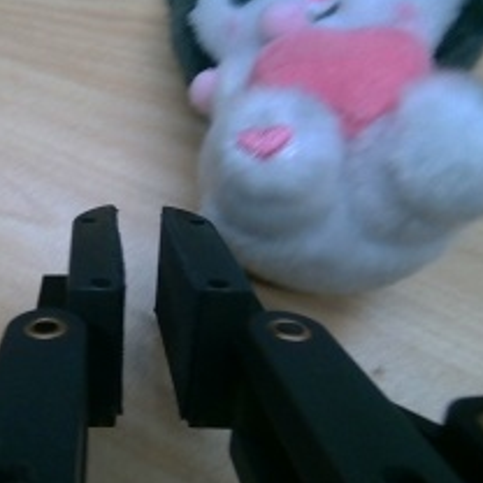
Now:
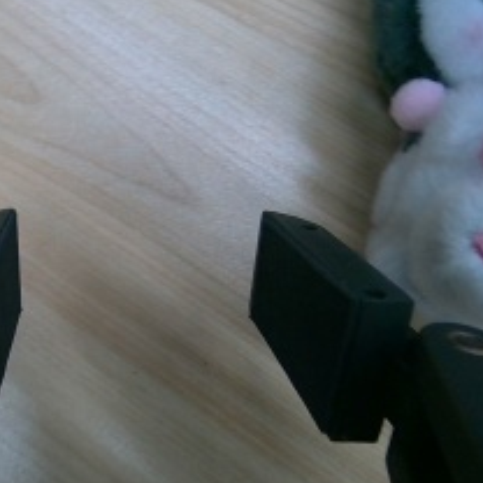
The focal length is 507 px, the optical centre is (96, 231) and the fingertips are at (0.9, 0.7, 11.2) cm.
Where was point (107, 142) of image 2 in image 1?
out of view
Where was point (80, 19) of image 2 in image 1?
out of view
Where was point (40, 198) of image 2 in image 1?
out of view
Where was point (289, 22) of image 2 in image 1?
[125, 80]
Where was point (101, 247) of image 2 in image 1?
out of view
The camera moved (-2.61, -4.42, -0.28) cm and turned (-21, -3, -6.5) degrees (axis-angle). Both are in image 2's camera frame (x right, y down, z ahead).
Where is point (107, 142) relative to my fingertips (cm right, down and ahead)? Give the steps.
Match in image 1: out of view, so can't triangulate
Estimated depth ≈ 13.2 cm
Right of the camera = (x - centre x) · depth / focal length = (107 - 96) · 13.2 / 507 = 0.3 cm
Down from the camera = (y - centre y) · depth / focal length = (142 - 231) · 13.2 / 507 = -2.3 cm
Offset = (right, down, depth) - fingertips = (0.3, -2.3, 13.2) - (0.9, 0.7, 11.2) = (-0.6, -3.0, 2.0) cm
Between the fingers? no
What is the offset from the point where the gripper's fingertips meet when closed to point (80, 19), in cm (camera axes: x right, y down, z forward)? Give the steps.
Match in image 1: out of view, so can't triangulate
Estimated depth ≈ 13.9 cm
Right of the camera = (x - centre x) · depth / focal length = (80 - 96) · 13.9 / 507 = -0.4 cm
Down from the camera = (y - centre y) · depth / focal length = (19 - 231) · 13.9 / 507 = -5.8 cm
Offset = (right, down, depth) - fingertips = (-0.4, -5.8, 13.9) - (0.9, 0.7, 11.2) = (-1.3, -6.5, 2.7) cm
Between the fingers? no
